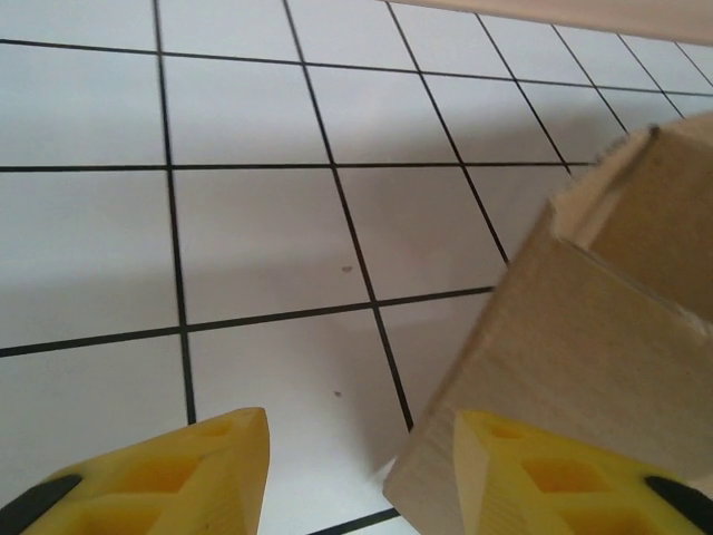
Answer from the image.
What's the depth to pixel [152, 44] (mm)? About 297 millimeters
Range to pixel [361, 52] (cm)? About 35.6 centimeters
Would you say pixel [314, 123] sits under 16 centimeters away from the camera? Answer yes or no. No
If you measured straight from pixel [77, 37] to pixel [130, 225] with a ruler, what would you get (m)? About 0.151 meters
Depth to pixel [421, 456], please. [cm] About 15.6 centimeters
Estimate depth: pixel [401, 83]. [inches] About 13.8 inches
